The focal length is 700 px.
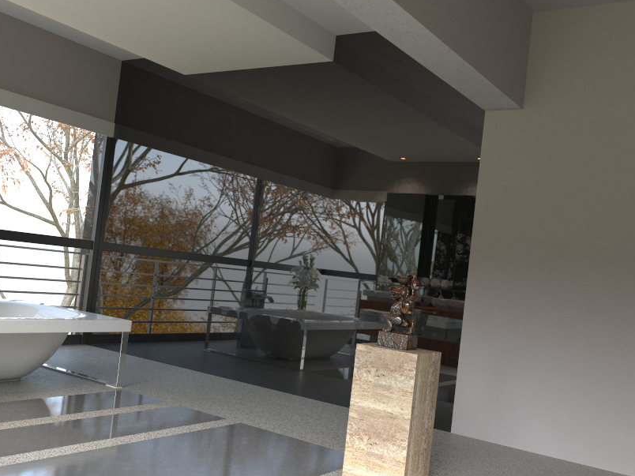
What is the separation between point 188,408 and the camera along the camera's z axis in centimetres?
472

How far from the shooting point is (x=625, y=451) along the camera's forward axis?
4394mm

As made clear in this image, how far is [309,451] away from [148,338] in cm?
314

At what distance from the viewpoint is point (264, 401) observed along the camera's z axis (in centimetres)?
531

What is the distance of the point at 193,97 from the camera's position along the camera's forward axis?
670 cm

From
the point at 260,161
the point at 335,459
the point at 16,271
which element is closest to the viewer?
the point at 335,459

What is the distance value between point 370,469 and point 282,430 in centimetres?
117

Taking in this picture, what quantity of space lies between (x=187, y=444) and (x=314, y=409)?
1.58 m

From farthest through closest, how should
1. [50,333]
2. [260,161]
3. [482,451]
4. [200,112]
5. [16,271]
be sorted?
[16,271], [200,112], [260,161], [50,333], [482,451]

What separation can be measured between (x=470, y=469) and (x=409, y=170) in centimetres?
228

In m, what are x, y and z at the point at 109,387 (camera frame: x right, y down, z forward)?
(-1.54, 1.11, 5.12)

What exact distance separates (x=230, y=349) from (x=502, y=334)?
7.96ft

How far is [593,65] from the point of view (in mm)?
4738

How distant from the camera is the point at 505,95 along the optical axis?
15.3ft

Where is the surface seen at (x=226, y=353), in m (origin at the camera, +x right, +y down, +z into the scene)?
(-0.81, 1.02, 6.16)

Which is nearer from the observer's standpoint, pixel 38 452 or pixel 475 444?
pixel 38 452

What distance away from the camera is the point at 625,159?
4570 millimetres

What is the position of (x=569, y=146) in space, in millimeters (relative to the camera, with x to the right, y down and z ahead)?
(1676, -611, 4767)

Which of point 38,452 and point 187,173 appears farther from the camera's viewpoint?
point 187,173

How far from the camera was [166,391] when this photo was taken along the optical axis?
520 centimetres

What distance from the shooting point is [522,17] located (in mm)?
4814

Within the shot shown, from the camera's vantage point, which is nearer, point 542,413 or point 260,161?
point 542,413

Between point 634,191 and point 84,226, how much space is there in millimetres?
8899
